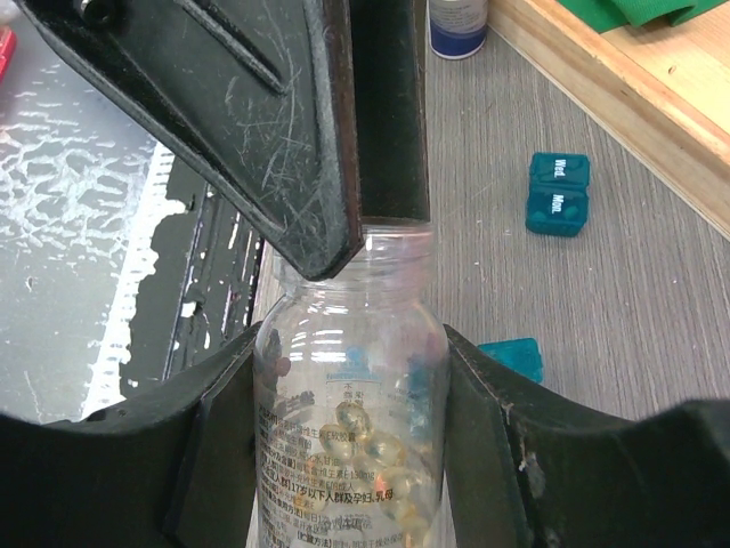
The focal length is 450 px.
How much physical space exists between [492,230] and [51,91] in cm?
50.4

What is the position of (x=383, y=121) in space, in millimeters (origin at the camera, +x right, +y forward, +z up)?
(7, 122, 43)

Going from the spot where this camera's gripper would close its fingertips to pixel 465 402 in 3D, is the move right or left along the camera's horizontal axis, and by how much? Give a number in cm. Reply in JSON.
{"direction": "right", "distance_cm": 2.6}

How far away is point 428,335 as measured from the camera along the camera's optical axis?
104 millimetres

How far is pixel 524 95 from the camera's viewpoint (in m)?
0.374

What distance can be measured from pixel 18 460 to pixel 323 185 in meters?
0.059

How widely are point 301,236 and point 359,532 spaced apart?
6.9cm

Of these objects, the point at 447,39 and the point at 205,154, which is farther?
the point at 447,39

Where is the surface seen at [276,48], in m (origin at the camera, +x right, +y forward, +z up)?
(-0.015, 0.080, 0.042)

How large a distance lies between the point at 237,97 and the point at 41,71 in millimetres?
587

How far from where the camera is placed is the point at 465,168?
0.362 m

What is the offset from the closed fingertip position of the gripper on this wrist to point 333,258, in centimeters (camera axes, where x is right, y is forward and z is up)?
(-0.3, -6.5, 2.2)

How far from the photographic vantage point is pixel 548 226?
12.44 inches

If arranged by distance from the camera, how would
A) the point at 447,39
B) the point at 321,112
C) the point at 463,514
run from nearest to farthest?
1. the point at 321,112
2. the point at 463,514
3. the point at 447,39

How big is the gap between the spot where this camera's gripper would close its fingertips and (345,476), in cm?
5.7

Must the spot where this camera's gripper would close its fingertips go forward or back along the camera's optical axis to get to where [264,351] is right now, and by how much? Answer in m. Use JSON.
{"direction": "back", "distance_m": 0.043}

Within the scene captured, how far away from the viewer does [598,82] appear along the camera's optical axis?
0.326 m

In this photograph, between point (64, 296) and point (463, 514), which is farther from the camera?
point (64, 296)

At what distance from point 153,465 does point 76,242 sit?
42.7 cm

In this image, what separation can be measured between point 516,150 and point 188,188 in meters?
0.288

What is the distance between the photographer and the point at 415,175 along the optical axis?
0.122 meters

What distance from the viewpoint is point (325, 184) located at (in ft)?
0.268

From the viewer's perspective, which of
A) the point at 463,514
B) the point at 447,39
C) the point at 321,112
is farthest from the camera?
the point at 447,39

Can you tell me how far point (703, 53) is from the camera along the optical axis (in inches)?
13.96

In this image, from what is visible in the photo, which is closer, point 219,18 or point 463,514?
point 219,18

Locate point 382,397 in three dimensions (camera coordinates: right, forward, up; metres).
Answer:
(0.005, 0.097, -0.026)

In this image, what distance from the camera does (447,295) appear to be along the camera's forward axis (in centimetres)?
32.9
